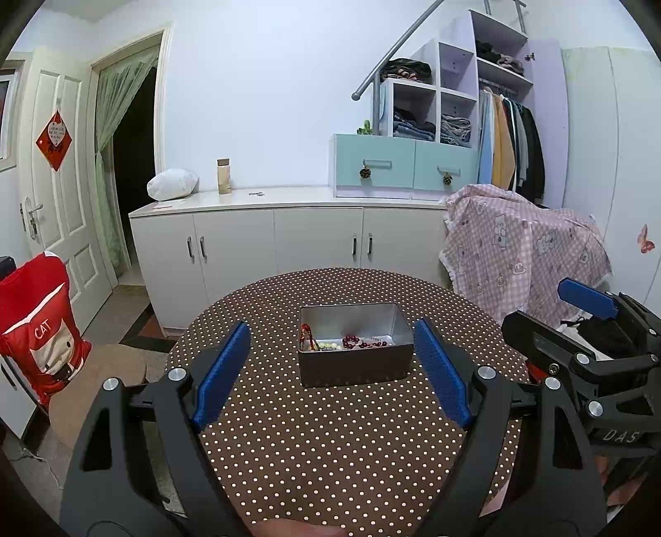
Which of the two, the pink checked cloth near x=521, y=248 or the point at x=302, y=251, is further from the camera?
The point at x=302, y=251
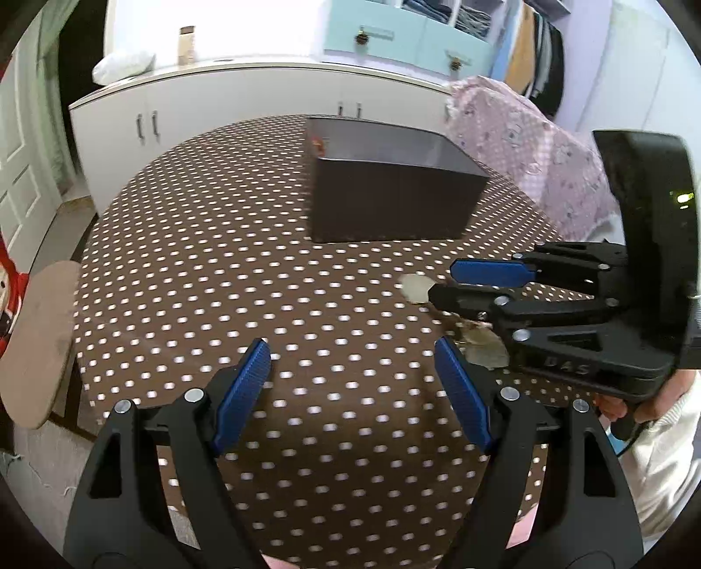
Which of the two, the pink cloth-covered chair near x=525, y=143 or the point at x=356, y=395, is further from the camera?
The pink cloth-covered chair near x=525, y=143
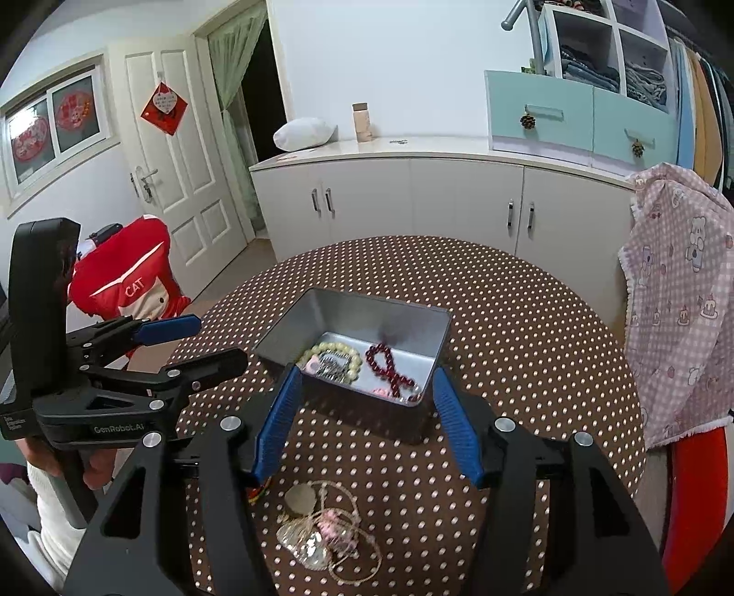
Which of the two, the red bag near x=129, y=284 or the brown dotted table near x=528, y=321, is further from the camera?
The red bag
